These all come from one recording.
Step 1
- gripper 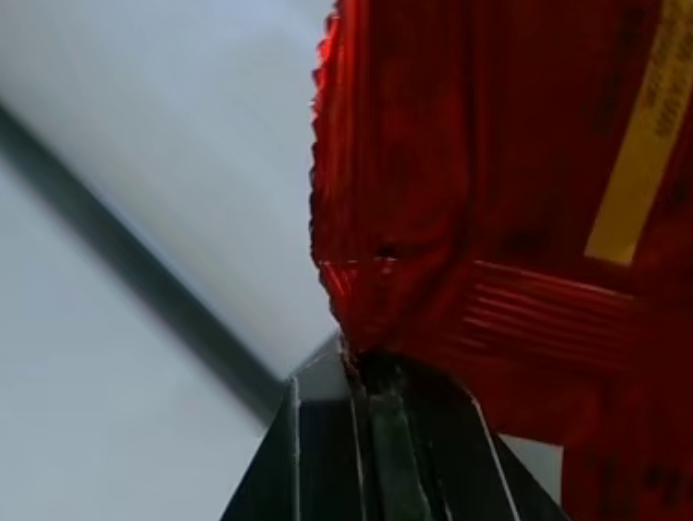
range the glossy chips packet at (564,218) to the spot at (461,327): 21 mm
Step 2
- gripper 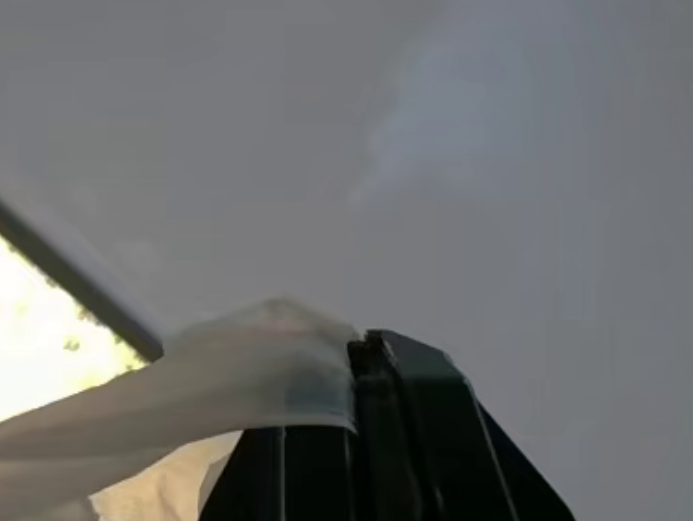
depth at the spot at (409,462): 72 mm
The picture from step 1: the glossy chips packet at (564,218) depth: 102 mm
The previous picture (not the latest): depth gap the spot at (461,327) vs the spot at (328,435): 21 mm
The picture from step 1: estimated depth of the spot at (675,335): 111 mm
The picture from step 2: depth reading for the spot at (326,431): 74 mm
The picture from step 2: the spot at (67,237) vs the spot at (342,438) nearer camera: The spot at (342,438)
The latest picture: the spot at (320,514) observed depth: 66 mm
